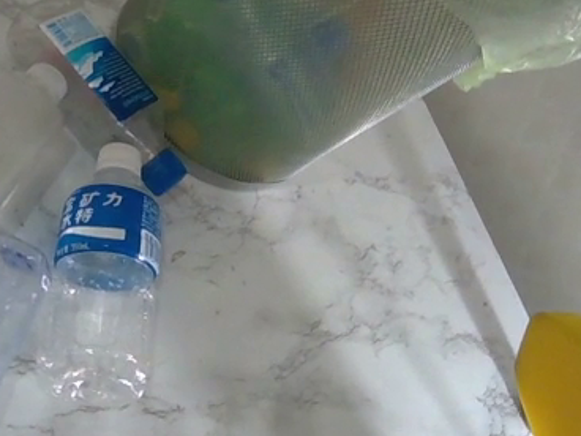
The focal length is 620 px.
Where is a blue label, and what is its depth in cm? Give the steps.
Location: (111, 76)
Edge pixels: (60, 16), (138, 109)
Size in the image = sqrt((138 - 60)^2 + (109 - 16)^2) = 121 px
True size: about 8.7 cm
Distance = focal length * true size / size in the image = 620 * 8.7 / 121 = 44.6 cm
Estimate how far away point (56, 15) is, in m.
0.445
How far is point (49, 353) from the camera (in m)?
0.370
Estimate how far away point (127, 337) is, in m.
0.396
